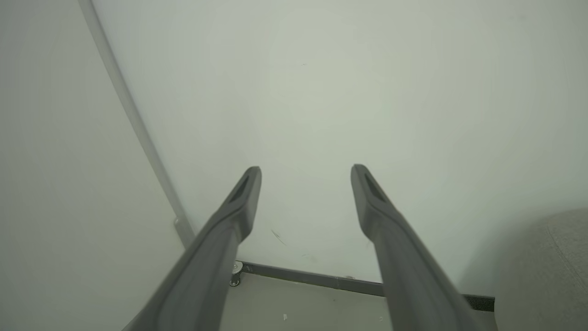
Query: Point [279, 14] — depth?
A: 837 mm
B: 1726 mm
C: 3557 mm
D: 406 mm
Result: D
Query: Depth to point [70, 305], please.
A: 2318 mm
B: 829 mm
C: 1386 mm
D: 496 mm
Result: D
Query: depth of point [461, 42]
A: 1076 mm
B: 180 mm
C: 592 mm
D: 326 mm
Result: D
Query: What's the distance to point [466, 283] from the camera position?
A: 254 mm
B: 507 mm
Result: B
